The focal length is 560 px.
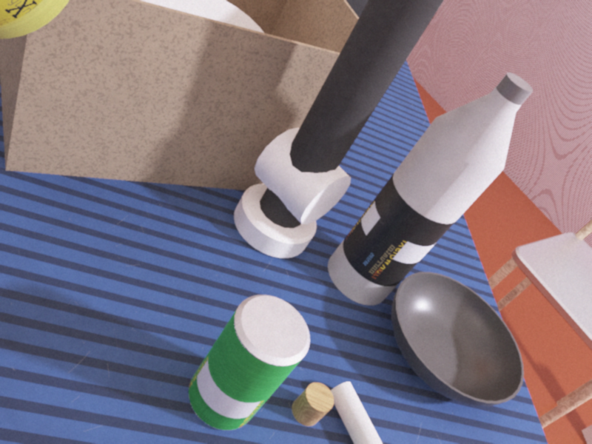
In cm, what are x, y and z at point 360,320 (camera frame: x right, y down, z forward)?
(7.7, 11.8, 67.2)

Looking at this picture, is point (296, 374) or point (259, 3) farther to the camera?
point (259, 3)

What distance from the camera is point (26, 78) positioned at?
517 millimetres

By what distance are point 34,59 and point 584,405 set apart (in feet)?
6.959

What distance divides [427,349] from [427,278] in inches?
3.56

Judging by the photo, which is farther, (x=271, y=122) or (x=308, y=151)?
(x=271, y=122)

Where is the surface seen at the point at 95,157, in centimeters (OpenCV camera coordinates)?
(-22.2, -7.1, 61.5)

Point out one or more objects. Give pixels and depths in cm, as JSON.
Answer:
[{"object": "cylinder", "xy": [312, 404], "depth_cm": 52.0}, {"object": "bowl", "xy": [456, 340], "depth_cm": 71.7}, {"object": "can", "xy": [248, 362], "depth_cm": 42.6}, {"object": "bottle", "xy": [428, 193], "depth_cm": 58.0}]

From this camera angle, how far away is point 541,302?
2342 mm

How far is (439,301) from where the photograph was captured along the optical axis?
731mm

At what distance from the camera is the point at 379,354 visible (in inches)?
25.44

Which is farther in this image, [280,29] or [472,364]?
[280,29]

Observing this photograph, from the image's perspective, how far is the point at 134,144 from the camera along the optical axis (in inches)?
24.40

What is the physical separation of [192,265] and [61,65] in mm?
239

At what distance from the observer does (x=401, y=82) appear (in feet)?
4.129

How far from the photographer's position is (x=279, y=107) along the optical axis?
2.140 ft

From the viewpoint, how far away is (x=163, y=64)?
0.555 meters

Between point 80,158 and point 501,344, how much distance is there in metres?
0.553
